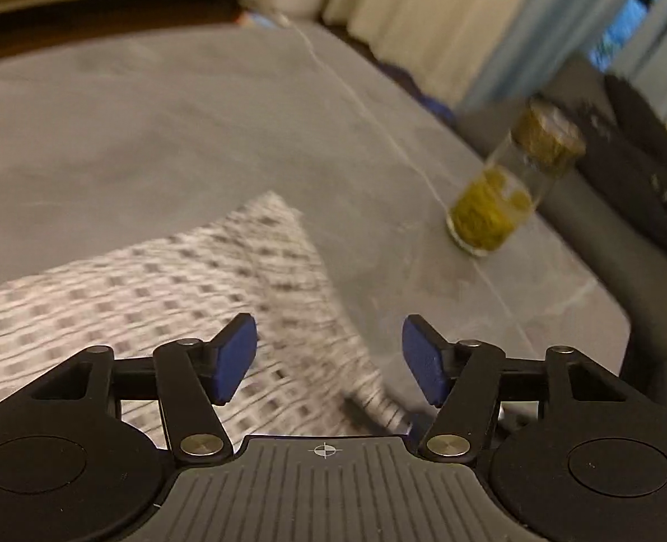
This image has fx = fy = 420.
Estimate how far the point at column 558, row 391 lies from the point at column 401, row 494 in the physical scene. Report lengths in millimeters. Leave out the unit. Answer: 42
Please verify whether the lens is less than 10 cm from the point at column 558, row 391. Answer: yes
